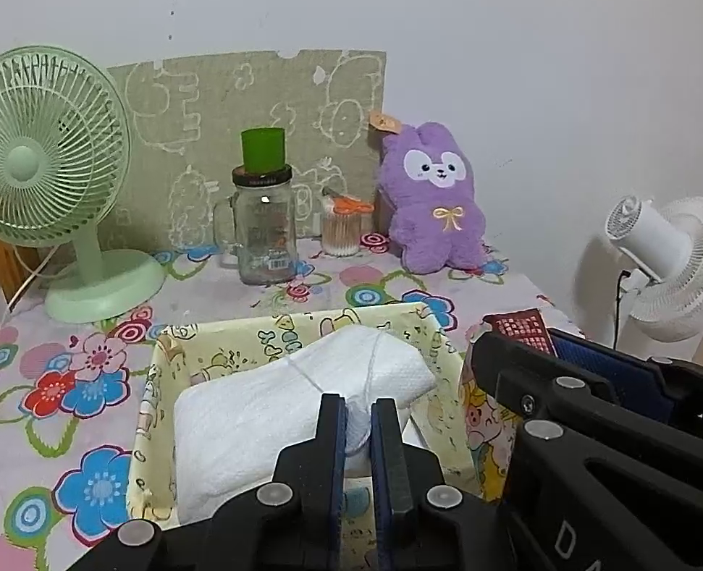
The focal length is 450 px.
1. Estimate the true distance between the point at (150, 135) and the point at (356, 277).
351 millimetres
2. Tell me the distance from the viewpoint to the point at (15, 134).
308 millimetres
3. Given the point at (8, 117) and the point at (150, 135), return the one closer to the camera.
the point at (8, 117)
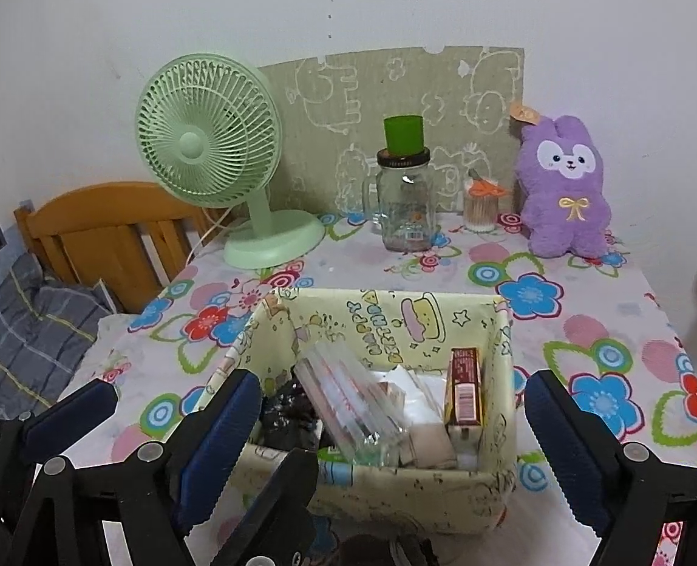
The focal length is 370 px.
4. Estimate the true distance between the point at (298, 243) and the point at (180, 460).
499 millimetres
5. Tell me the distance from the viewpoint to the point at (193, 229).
775 millimetres
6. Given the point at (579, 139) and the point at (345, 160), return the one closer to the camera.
the point at (579, 139)
